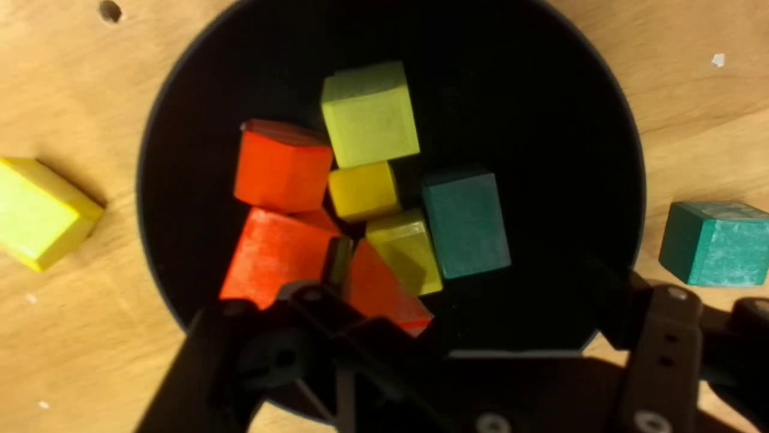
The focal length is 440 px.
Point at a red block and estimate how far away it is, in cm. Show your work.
Location: (284, 163)
Endpoints: (239, 157), (326, 178)
Apparent size = sqrt((326 - 239)^2 + (178 - 157)^2) = 89 px
True size ≈ 3.5 cm
Depth = focal length * true size / apparent size = 440 * 3.5 / 89 = 17.3 cm
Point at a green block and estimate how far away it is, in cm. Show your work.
Location: (714, 254)
Endpoints: (714, 202), (714, 285)
Apparent size = 285 - 202 = 83 px
True size ≈ 3.8 cm
Depth = focal length * true size / apparent size = 440 * 3.8 / 83 = 20.1 cm
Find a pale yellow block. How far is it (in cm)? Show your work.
Location: (49, 214)
Endpoints: (6, 251), (58, 176)
Apparent size = sqrt((58 - 6)^2 + (251 - 176)^2) = 91 px
True size ≈ 3.8 cm
Depth = focal length * true size / apparent size = 440 * 3.8 / 91 = 18.4 cm
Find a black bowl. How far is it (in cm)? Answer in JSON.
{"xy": [521, 112], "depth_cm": 18.0}
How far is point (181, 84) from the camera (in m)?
0.146
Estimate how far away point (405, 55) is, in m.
0.180
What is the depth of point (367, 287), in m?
0.180
